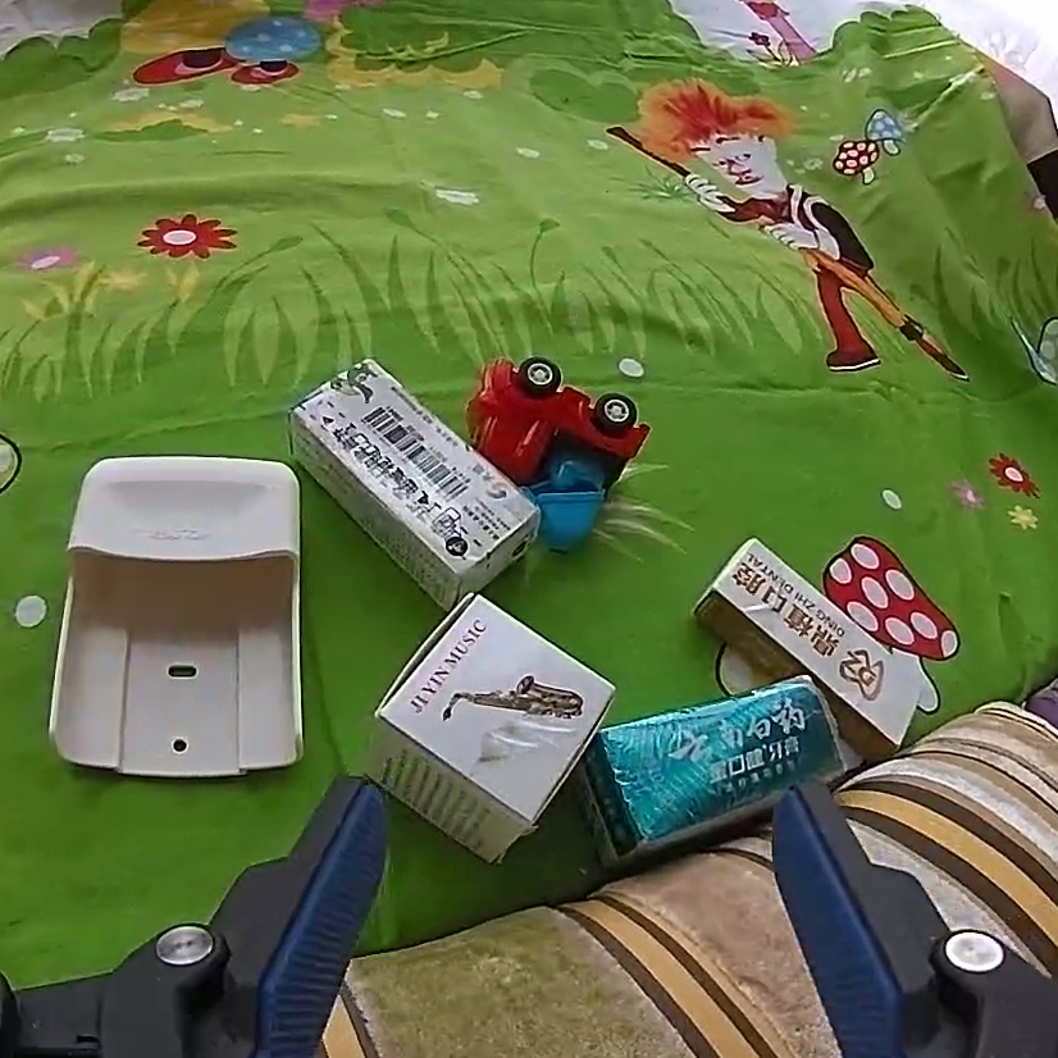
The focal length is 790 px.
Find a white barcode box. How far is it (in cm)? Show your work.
Pixel: (448, 516)
Edge pixels: (362, 524), (454, 432)
Size in the image = √((454 - 362)² + (524 - 432)²) = 130 px
True size ≈ 3.7 cm
Depth = focal length · true size / size in the image = 790 · 3.7 / 130 = 22.5 cm
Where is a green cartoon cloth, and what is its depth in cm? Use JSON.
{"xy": [8, 176], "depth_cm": 26.0}
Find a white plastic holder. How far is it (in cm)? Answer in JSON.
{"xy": [178, 650], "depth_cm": 18.9}
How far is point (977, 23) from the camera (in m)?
0.589
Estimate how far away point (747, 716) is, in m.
0.204
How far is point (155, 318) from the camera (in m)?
0.244
